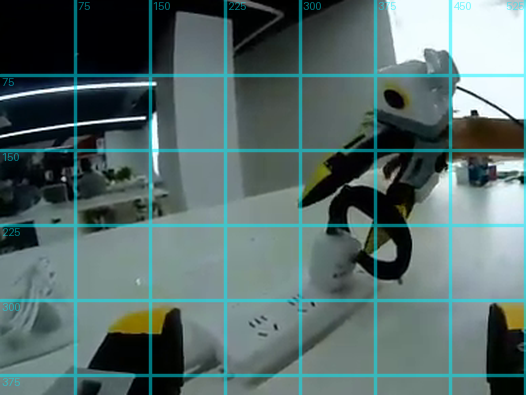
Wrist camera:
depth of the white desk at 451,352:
0.157 m
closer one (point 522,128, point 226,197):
point 522,128
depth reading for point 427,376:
0.144 m
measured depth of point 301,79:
3.044 m
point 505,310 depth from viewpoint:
0.071 m
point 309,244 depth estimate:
0.498 m
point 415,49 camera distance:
1.964 m
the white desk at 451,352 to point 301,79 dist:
3.244 m
